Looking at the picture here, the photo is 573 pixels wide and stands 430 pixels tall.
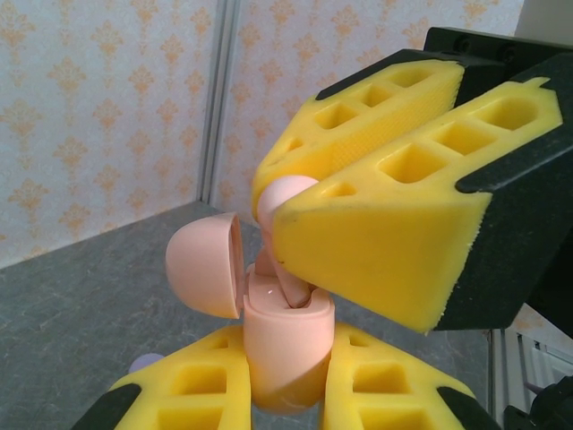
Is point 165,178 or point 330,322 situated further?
point 165,178

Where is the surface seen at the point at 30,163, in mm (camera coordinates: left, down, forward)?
(396, -82, 549)

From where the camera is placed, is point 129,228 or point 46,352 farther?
point 129,228

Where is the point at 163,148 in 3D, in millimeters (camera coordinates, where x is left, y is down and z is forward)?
(263, -149, 777)

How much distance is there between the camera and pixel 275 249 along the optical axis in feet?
0.241

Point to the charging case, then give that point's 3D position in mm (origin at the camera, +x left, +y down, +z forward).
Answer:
(286, 344), at (-1, 25, 67)

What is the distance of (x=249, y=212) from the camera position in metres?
0.905

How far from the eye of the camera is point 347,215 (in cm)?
6.4

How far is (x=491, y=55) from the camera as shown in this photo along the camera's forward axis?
0.104 m

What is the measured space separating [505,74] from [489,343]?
66.6cm

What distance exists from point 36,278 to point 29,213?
11.4 cm

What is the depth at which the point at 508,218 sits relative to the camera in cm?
6.1

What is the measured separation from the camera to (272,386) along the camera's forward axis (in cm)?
6.9

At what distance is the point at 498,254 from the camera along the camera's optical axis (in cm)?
6.7

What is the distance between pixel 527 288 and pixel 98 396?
0.450 metres

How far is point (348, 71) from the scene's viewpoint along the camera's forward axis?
690 mm

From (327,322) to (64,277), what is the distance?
601mm

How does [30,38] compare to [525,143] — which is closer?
[525,143]
